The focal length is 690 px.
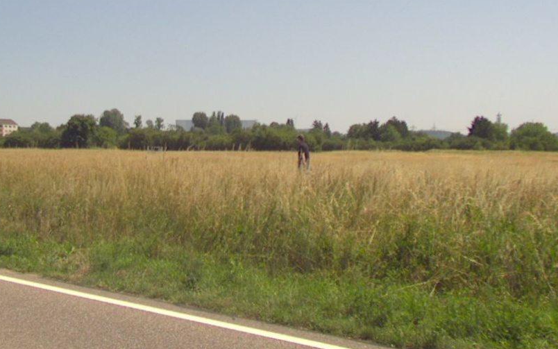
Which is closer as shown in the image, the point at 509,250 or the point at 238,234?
the point at 509,250

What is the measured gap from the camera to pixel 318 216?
7.67 meters

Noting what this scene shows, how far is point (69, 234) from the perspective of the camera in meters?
9.25

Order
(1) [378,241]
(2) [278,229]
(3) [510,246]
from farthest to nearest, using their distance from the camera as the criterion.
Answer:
(2) [278,229] → (1) [378,241] → (3) [510,246]

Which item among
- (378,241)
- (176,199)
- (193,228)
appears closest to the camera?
(378,241)

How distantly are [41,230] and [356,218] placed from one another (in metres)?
4.68

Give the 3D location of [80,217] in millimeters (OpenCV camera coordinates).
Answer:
(-2892, 613, 9801)

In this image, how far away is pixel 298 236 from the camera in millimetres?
7414

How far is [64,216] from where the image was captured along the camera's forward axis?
1008cm

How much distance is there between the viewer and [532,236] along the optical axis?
7081mm

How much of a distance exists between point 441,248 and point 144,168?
289 inches

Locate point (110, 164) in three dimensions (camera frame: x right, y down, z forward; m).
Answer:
(-3.55, -0.21, 14.20)

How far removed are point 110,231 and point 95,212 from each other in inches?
25.7

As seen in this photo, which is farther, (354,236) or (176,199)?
(176,199)

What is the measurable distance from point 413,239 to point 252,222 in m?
2.26

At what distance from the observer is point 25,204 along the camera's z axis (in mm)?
10582

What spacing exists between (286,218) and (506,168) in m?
4.15

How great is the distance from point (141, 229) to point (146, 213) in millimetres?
347

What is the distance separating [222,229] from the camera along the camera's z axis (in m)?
8.48

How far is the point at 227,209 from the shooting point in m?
9.43

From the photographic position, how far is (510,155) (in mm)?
10276

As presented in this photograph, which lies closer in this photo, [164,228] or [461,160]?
[164,228]

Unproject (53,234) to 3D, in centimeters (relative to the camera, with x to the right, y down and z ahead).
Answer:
(-317, 84, 945)
